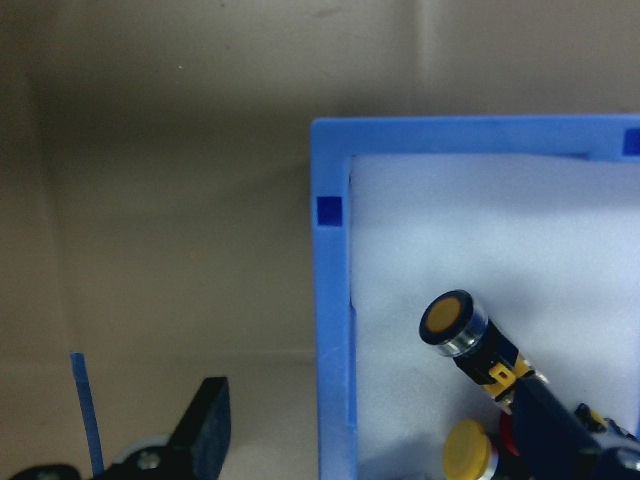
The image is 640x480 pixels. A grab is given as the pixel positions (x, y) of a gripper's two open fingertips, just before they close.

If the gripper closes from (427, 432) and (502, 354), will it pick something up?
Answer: No

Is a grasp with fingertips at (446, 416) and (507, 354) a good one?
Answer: No

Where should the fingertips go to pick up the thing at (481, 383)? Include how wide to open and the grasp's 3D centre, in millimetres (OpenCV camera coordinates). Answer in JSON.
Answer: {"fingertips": [[442, 369], [508, 306]], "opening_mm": 53, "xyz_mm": [86, 56, 264]}

